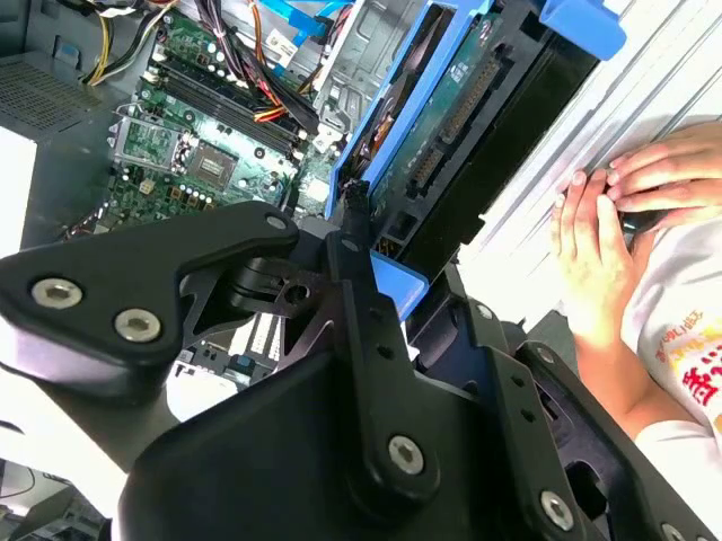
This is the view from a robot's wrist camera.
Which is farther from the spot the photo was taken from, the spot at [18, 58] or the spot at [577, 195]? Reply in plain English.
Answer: The spot at [577, 195] lies farther out.
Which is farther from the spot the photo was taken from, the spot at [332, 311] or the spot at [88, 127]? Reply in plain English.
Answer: The spot at [88, 127] lies farther out.
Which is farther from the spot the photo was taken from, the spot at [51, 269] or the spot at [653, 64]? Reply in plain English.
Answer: The spot at [653, 64] lies farther out.
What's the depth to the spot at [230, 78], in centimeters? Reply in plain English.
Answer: I'd estimate 41 cm.
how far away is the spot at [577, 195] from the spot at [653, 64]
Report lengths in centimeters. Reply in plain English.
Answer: Just about 14 cm.
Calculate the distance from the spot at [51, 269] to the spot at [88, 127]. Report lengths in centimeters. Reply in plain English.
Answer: About 38 cm, straight-line.
